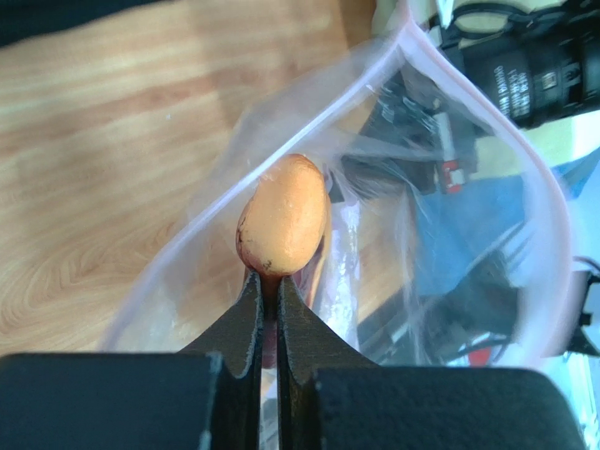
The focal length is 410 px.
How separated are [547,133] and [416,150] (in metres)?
0.190

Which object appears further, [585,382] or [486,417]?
[585,382]

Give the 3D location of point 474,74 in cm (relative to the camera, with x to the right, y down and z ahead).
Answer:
(9.7, -8.4, 23.3)

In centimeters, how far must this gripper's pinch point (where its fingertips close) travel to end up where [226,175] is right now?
19.1

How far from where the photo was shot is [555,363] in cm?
73.0

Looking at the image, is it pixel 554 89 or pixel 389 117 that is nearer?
pixel 554 89

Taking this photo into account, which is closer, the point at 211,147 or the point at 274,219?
the point at 274,219

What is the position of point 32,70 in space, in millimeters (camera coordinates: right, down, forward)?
(-166, -96, 241)

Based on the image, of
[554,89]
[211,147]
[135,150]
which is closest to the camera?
[554,89]

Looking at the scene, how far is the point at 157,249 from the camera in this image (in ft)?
0.957

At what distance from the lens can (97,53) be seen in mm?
265

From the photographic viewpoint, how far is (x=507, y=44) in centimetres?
23.1

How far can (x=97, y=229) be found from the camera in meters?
0.265

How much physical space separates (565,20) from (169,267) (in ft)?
0.942

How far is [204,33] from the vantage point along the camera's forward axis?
1.031ft

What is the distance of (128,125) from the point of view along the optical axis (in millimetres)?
278

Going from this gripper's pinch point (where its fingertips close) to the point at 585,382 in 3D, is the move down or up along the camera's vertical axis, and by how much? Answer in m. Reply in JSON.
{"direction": "down", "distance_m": 0.287}

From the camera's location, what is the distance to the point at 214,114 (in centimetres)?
32.0

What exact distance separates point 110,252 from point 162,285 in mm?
45

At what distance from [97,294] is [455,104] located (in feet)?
0.840

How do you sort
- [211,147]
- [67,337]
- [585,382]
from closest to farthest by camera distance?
[67,337]
[211,147]
[585,382]

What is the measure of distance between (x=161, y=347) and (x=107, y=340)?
1.59 inches

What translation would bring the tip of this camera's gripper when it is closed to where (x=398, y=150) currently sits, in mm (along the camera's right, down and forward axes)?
(74, -69, 122)

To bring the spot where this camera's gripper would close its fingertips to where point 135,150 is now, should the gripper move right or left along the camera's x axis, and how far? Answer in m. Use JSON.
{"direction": "left", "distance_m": 0.107}

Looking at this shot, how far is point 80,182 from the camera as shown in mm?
258

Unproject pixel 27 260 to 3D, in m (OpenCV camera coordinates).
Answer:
(-0.169, 0.022, 0.239)

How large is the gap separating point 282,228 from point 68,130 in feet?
0.673
